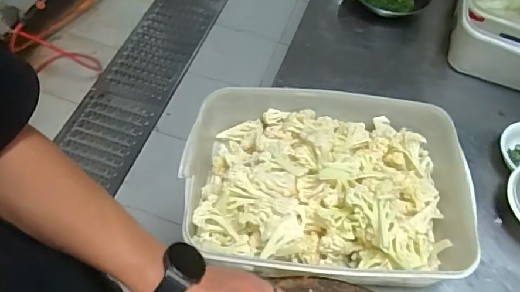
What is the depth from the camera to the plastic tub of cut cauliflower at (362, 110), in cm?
67.2
